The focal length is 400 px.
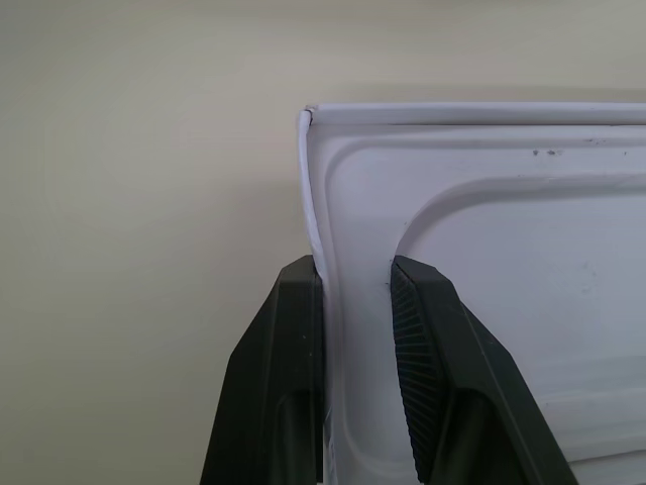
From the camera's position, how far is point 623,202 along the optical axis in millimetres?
115

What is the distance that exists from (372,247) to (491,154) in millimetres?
46

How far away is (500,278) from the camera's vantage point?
0.109 meters

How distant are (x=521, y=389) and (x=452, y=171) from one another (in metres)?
0.066

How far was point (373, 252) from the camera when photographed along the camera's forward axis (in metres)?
0.099

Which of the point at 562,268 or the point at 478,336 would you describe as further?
the point at 562,268

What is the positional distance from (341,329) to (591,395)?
0.068m

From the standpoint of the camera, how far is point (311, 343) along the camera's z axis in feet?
0.212

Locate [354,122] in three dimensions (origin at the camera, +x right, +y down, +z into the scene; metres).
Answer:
(0.010, -0.032, 0.106)

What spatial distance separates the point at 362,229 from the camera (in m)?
0.100

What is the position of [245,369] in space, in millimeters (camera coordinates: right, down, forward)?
(-11, 20, 63)

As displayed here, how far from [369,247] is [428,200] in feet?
0.075

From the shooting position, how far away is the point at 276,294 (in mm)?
74

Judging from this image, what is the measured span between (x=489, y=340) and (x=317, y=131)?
6.8 cm

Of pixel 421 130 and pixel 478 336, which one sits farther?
pixel 421 130

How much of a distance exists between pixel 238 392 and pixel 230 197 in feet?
0.197

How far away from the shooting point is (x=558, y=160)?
116mm

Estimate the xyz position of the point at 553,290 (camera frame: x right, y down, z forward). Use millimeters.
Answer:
(65, 13, 109)

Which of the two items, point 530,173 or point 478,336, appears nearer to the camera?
point 478,336

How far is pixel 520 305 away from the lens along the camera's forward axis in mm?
108

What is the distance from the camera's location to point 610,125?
11.8 cm
